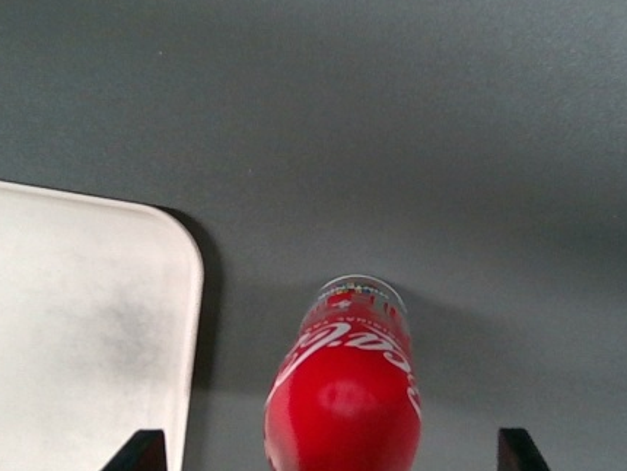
How much distance separates the camera from the cream-white tray located at (18, 333), in inches?
11.9 in
how far between the cream-white tray located at (18, 333) and the red label located at (339, 400)
Measure in inches.
8.5 in
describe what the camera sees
A red Coke can and part of a whitish tray sit on a dark grey surface, with two black gripper tips showing at the bottom edge.
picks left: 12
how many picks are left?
There are 12 picks left.
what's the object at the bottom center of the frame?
It's a red Coca-Cola can.
Distance of the red label located at (339, 400) from the lens, in inches?
6.1 in
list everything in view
A Coca-Cola can, a whitish tray, two black gripper tips and a grey surface.
